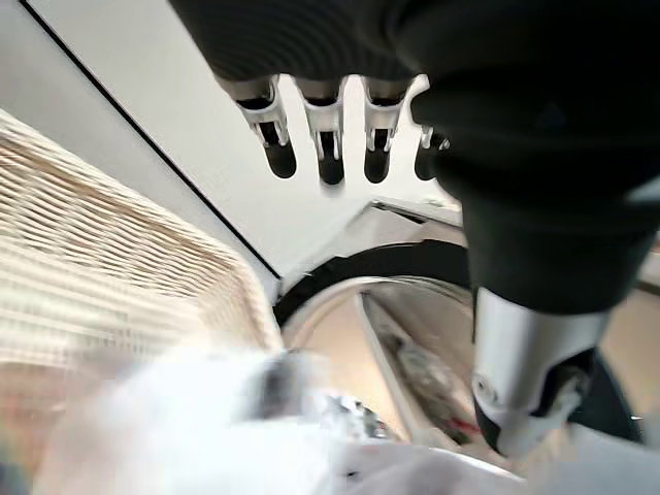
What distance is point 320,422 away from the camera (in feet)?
0.435

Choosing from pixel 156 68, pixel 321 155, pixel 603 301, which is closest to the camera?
pixel 603 301

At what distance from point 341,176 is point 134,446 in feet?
0.511

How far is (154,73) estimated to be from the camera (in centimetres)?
101.5

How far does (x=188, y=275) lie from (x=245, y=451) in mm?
248

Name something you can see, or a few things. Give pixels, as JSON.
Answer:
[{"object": "blurred cloth", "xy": [207, 434]}]

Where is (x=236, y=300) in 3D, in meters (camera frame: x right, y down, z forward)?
(-0.111, 0.038, 0.356)

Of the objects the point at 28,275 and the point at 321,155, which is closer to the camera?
the point at 321,155

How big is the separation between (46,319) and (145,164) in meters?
1.076

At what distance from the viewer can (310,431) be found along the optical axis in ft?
0.422

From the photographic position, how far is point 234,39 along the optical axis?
0.073m

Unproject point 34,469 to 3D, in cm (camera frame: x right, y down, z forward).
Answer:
(-13.6, 9.2, 14.3)

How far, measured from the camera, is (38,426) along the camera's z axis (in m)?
0.162

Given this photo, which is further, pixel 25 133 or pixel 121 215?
pixel 121 215

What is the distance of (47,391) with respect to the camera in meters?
0.185

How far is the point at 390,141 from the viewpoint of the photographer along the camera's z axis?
6.51 inches

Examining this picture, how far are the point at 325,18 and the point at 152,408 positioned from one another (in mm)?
144

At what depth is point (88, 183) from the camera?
0.762 ft
